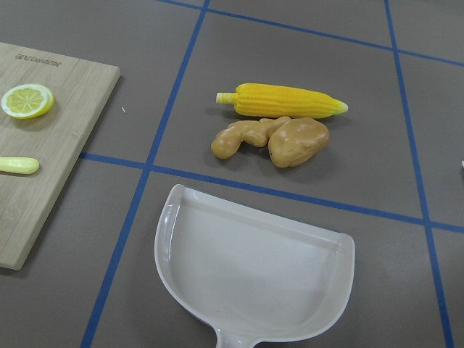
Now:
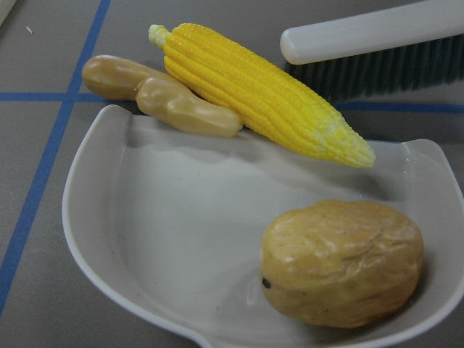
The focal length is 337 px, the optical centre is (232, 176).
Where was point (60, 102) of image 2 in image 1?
[141, 170]
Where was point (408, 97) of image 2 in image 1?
[355, 202]
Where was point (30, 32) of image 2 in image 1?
[124, 112]
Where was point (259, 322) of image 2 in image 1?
[237, 324]
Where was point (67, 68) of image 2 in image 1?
[146, 145]
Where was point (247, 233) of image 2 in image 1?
[239, 275]
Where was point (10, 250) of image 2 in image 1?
[111, 261]
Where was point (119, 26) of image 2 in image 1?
[182, 116]
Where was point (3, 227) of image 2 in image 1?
[108, 247]
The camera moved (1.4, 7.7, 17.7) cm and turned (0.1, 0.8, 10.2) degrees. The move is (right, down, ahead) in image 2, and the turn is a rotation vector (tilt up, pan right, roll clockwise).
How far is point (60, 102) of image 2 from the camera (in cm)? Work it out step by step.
Match in image 1: (141, 170)
Lens distortion: small
With the camera's turn undone = (141, 170) rotated by (-0.1, -0.8, -10.2) degrees = (136, 187)
Shift in y = 187 − 102 = 85 px
Pixels from centre = 187 − 176 = 11 px
Depth = (focal length × move down − pixels from centre × move ahead) / shift = (337 × 7.7 − 11 × 17.7) / 85 = (2594.9 − 194.7) / 85 = 2400.2 / 85 = 28.2 cm
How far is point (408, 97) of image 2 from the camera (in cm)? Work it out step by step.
Match in image 1: (355, 202)
Lens distortion: small
With the camera's turn undone = (355, 202) rotated by (-0.1, -0.8, -10.2) degrees = (352, 181)
Shift in y = 181 − 97 = 84 px
Pixels from centre = 181 − 176 = 5 px
Depth = (focal length × move down − pixels from centre × move ahead) / shift = (337 × 7.7 − 5 × 17.7) / 84 = (2594.9 − 88.5) / 84 = 2506.4 / 84 = 29.8 cm
